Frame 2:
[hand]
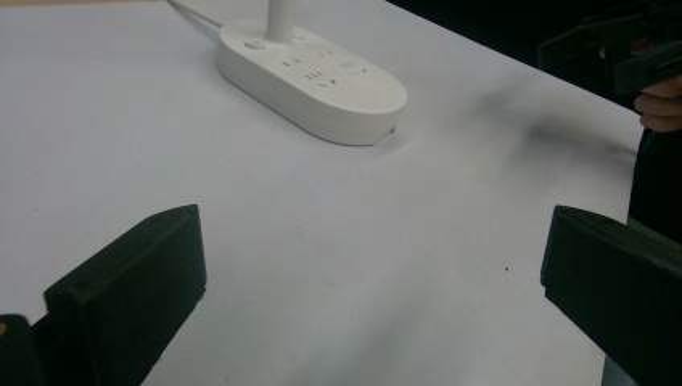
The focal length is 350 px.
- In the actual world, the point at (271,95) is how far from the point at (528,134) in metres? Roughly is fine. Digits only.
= 0.26
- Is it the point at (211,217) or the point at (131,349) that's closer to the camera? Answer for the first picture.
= point at (131,349)
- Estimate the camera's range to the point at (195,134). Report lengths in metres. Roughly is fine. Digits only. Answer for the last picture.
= 0.24
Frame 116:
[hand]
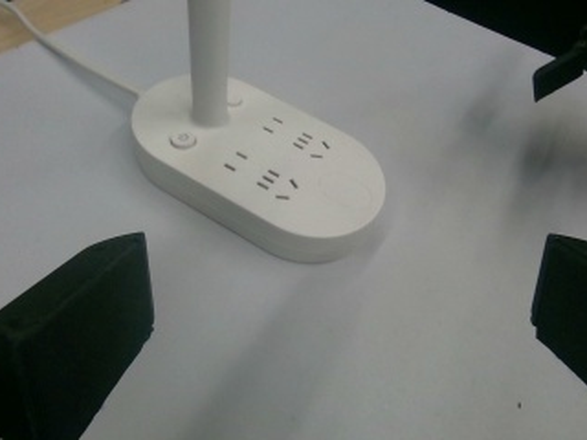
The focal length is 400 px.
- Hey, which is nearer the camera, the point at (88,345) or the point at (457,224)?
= point at (88,345)
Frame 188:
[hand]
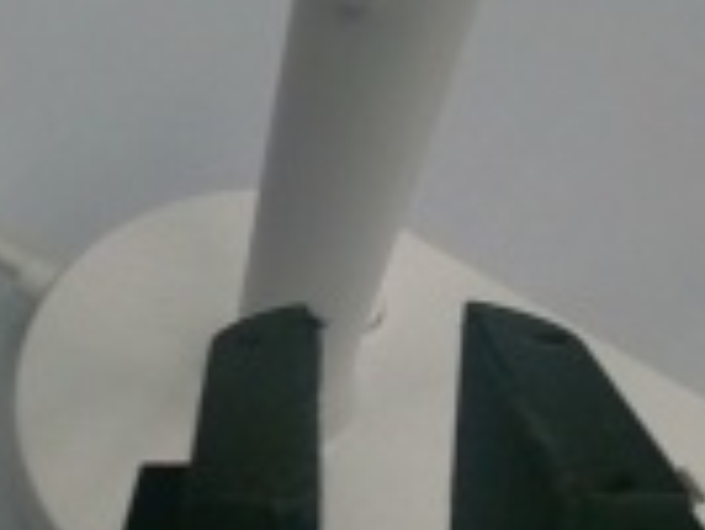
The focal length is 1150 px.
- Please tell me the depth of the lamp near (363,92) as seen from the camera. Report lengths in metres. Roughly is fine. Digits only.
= 0.14
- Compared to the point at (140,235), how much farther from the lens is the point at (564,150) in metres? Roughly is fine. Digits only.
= 0.08
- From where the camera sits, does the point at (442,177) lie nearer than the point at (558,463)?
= no
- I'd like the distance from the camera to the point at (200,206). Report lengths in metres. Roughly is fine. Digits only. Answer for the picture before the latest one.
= 0.25
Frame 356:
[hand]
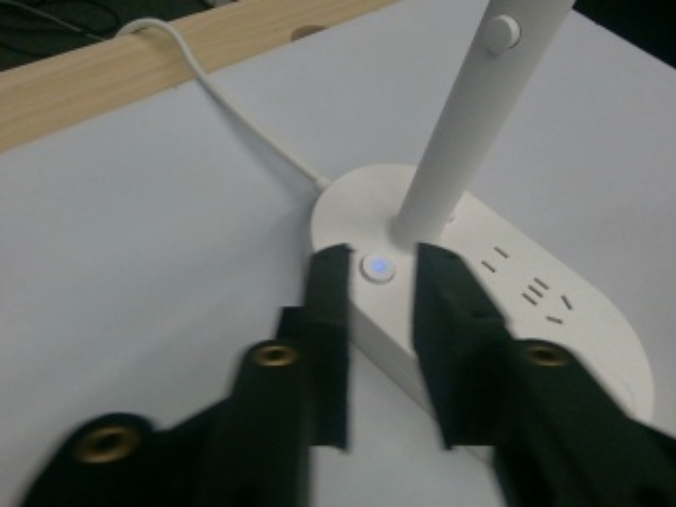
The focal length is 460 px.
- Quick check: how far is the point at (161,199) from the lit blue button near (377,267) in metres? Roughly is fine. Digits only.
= 0.13
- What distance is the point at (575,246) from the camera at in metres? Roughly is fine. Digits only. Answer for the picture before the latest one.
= 0.29
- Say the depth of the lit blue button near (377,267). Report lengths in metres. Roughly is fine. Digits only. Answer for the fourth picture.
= 0.21
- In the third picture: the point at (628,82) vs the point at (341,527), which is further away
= point at (628,82)
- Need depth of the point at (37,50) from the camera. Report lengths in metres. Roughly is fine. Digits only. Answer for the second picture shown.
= 0.33
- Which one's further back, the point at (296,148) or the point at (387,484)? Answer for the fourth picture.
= point at (296,148)
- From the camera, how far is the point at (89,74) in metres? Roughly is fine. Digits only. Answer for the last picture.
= 0.33
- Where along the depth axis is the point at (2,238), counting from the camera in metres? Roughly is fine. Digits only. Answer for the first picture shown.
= 0.16
